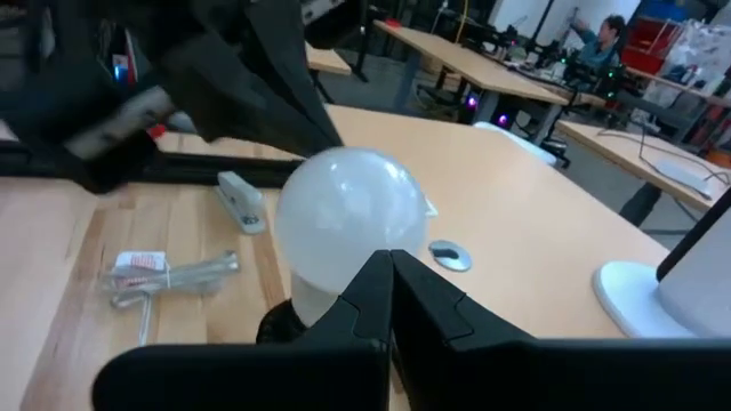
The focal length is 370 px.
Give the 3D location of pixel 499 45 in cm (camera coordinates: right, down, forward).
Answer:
(124.9, -144.2, 339.6)

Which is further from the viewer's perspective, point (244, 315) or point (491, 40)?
point (491, 40)

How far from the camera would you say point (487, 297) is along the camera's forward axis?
1.805ft

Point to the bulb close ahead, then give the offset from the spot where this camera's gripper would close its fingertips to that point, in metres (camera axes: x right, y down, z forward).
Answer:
[350,217], offset (-0.015, -0.013, 0.019)

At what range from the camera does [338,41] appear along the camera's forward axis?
9.20 inches

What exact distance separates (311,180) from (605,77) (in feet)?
11.912

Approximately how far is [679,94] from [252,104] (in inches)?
229.86

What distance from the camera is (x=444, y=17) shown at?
148.75 inches

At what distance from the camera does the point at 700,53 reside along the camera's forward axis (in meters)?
4.571

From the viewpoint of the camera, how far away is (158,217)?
51.5 centimetres

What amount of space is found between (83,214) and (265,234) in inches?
9.21

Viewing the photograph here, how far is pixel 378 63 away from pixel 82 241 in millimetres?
4773

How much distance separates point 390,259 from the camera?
98mm

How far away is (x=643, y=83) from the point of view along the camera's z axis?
4.654 meters

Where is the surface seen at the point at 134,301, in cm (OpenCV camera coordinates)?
(-24.6, 10.7, 39.7)

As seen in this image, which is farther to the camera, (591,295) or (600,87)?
(600,87)

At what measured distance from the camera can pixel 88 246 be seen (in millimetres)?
442

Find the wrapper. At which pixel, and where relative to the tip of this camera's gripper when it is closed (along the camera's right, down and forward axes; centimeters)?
(160, 274), offset (-23.9, 6.3, 30.8)

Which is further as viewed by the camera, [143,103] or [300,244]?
[143,103]
